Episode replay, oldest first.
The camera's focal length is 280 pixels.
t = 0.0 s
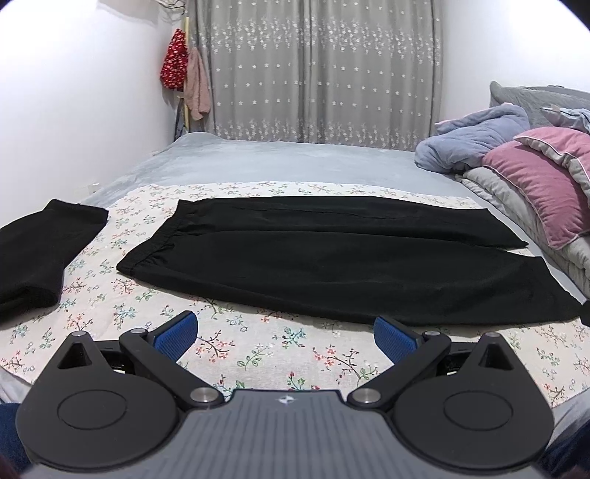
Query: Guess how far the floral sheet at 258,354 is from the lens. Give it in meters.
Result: ~0.29 meters
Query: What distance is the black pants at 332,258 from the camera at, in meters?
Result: ~0.43 meters
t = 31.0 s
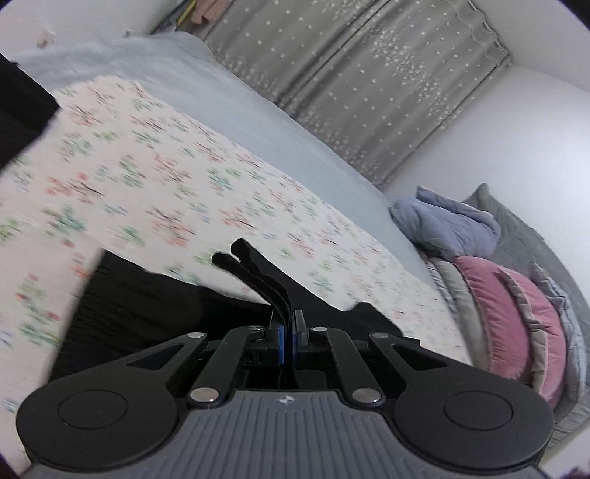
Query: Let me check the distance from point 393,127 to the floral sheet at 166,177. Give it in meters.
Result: ~2.34 meters
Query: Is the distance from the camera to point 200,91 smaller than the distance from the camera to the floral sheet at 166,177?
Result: No
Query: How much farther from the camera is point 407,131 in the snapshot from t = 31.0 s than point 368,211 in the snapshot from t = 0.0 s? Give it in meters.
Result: 1.52 meters
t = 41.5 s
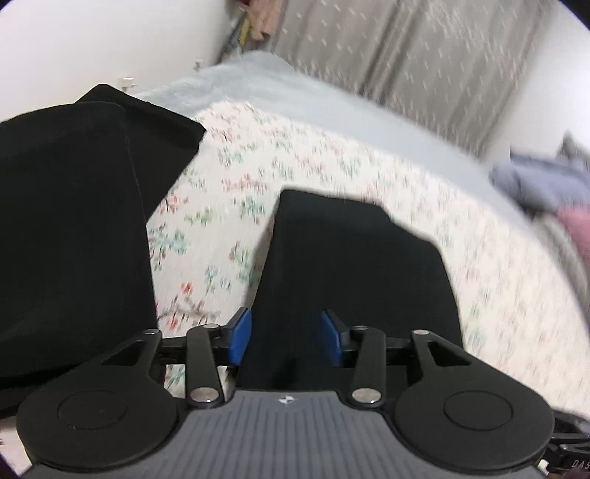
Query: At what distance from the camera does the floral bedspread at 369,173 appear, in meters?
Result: ~0.46 meters
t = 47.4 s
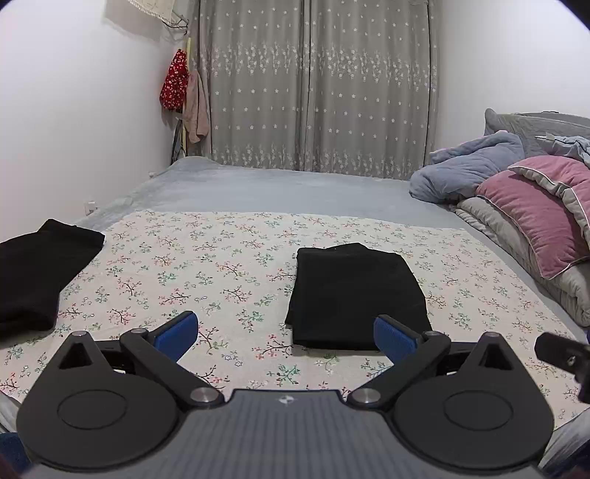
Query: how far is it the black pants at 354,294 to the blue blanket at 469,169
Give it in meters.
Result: ~0.97 meters
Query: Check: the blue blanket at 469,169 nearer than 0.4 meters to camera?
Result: No
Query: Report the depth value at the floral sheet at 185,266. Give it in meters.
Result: ~0.51 meters
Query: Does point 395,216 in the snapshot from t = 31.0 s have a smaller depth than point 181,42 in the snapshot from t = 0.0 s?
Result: Yes
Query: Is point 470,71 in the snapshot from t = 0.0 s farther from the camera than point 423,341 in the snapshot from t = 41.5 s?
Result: Yes
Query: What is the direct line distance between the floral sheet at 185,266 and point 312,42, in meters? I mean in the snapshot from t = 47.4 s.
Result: ~2.33 meters
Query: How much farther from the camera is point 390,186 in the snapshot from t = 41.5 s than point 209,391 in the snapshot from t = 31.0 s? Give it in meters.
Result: 0.39 meters
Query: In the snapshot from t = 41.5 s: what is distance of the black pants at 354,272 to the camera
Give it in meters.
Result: ~0.24 meters
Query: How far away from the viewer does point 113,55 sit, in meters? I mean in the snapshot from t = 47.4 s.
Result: ~1.23 meters
